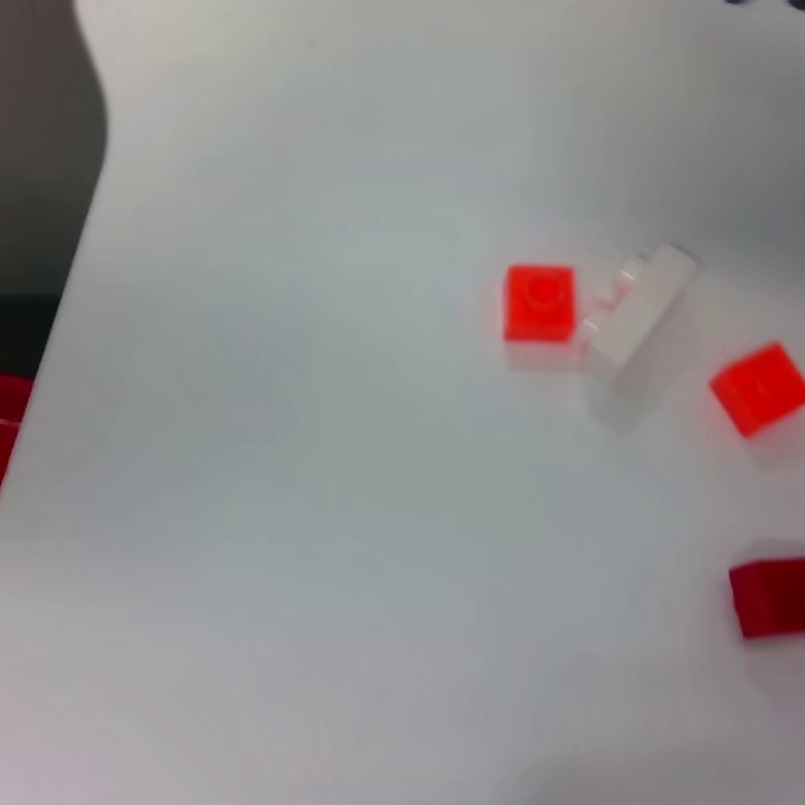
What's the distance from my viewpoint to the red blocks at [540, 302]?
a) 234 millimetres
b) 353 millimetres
a)
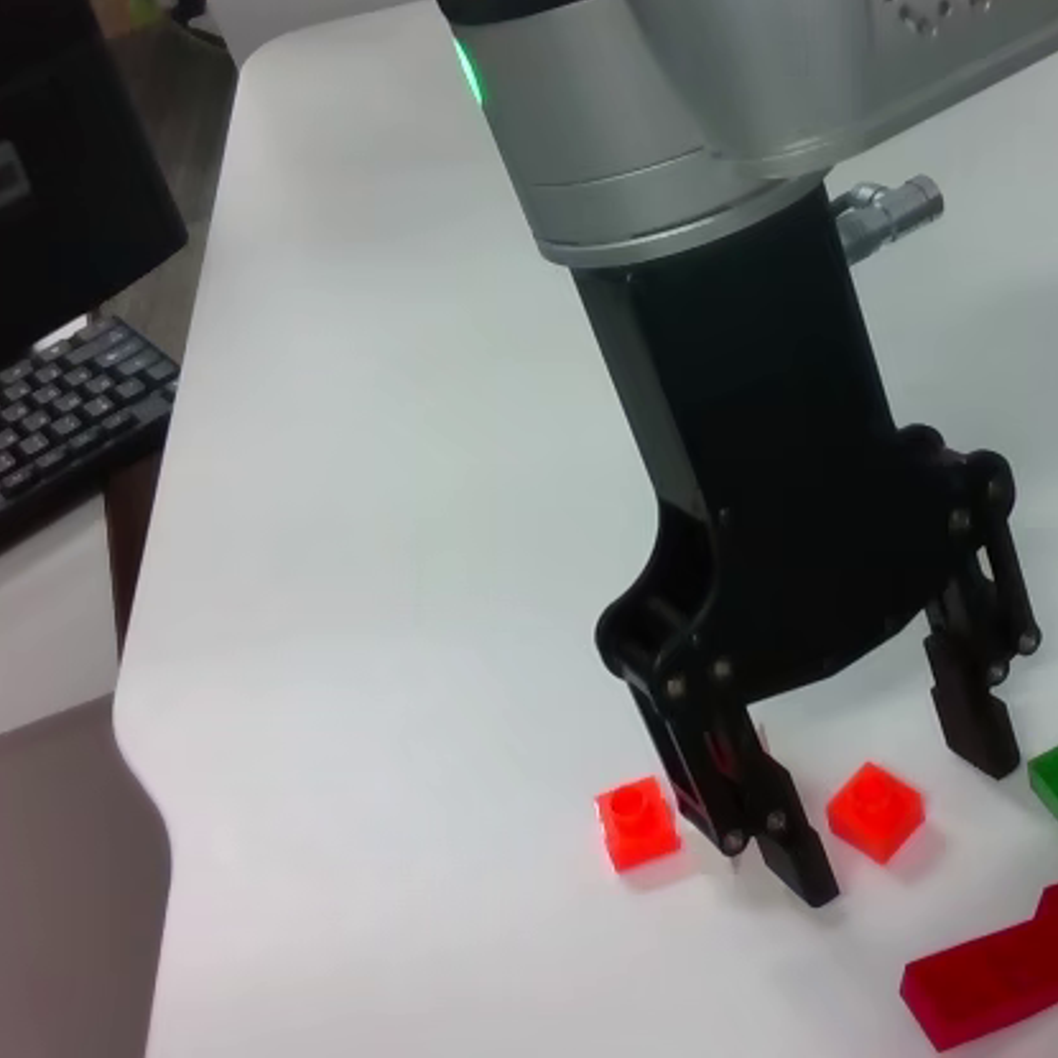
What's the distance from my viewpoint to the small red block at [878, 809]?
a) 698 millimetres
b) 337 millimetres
b)
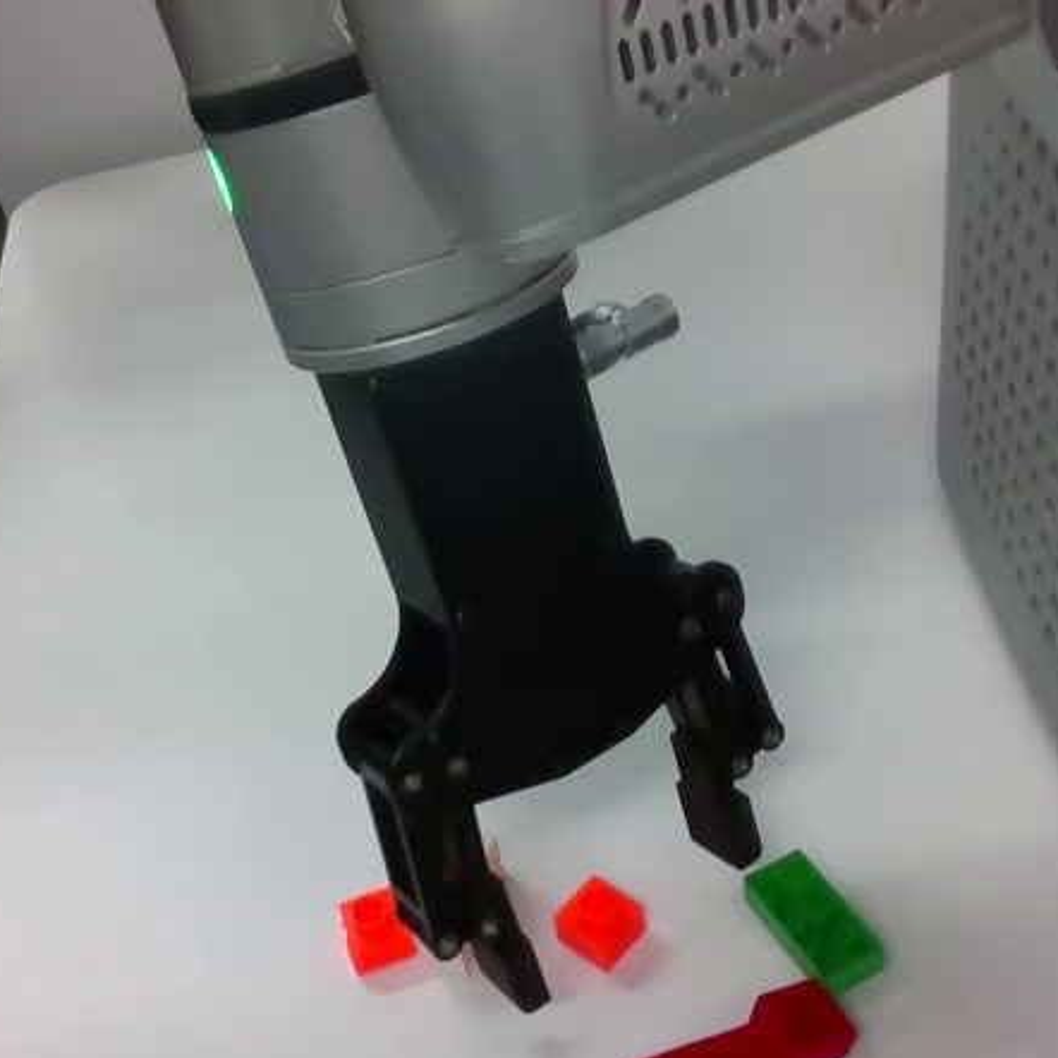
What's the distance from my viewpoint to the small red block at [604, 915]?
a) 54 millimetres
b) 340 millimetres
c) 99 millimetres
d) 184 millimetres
b)
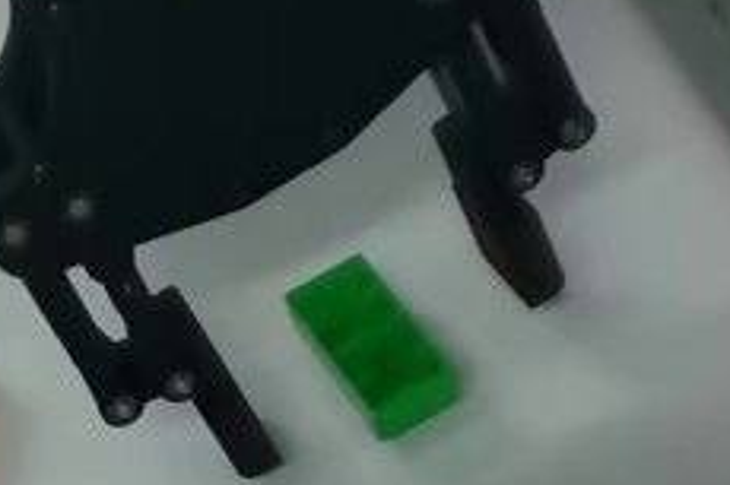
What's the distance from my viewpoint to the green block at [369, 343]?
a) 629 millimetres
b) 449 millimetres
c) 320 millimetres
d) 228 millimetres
c)
